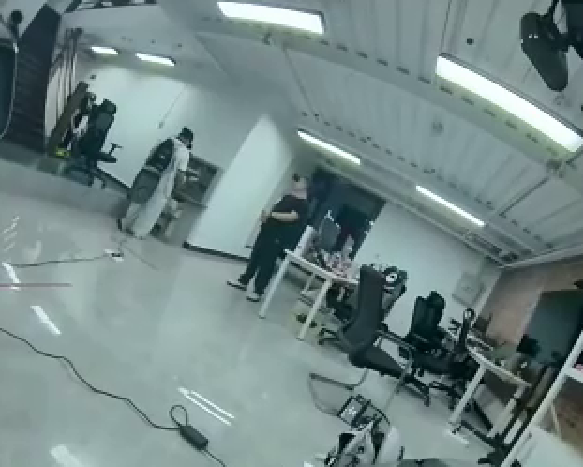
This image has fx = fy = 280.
Q: Would you say the surface at x=201, y=107 lies more than 3 metres from where the camera is? Write 1 for yes and 0 for no.
A: 1
Q: Need depth of the surface at x=261, y=104 from the camera. (Unit: m) Number only.
A: 4.43
Q: Looking at this photo, what's the depth of the surface at x=531, y=342, in m? Number only.
A: 1.73
Q: The surface at x=366, y=209 and the surface at x=531, y=342: distance, in m? Number only.
A: 3.33
